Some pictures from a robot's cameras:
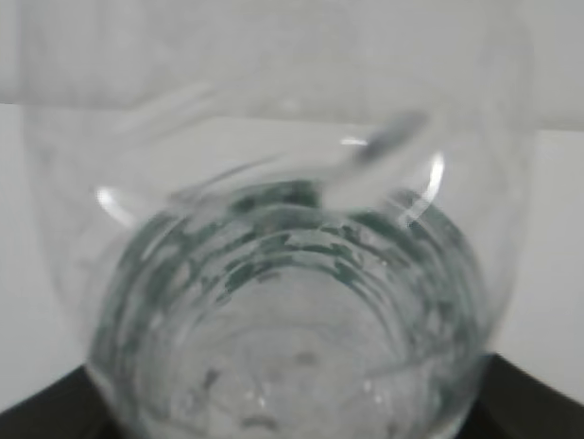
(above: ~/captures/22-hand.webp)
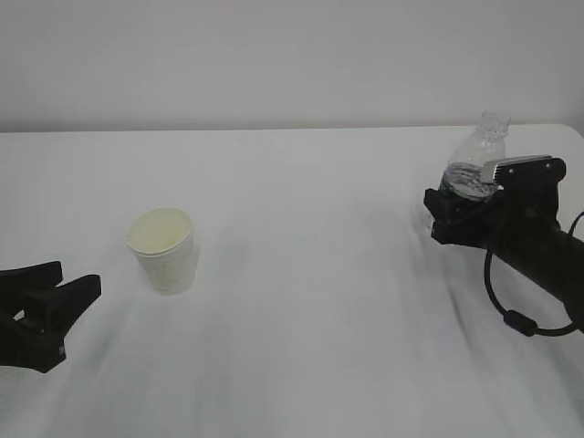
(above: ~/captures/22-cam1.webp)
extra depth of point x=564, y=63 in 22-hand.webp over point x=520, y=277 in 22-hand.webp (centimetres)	9.2
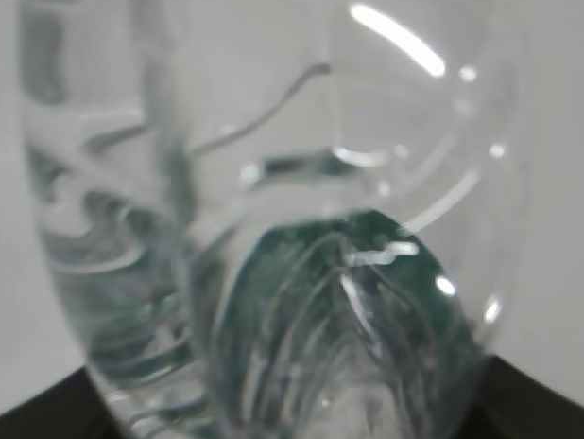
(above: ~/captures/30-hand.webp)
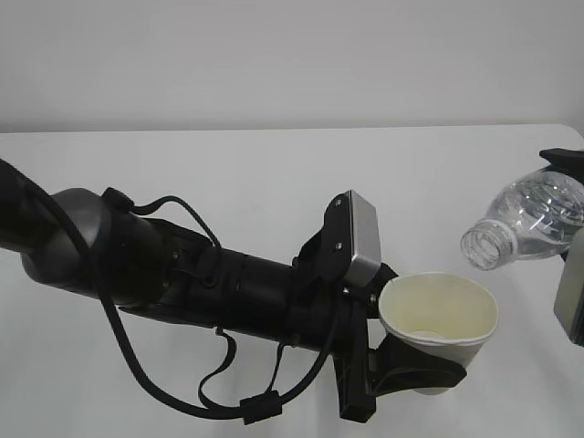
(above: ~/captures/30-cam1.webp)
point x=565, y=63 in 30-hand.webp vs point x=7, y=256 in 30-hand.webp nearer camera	point x=7, y=256 in 30-hand.webp
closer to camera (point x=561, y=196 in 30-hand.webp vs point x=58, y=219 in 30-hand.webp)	point x=58, y=219 in 30-hand.webp
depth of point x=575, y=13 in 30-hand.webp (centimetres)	33.4
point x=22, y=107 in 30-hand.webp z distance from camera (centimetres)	25.4
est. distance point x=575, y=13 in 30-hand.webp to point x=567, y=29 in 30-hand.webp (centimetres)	1.3
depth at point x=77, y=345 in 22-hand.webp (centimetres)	22.4
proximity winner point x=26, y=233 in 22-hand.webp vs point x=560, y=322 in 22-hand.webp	point x=560, y=322 in 22-hand.webp
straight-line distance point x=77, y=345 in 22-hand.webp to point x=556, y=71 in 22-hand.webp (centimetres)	35.0
